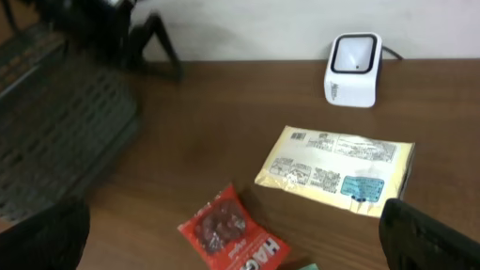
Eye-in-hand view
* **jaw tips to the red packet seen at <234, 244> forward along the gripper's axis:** 233 millimetres
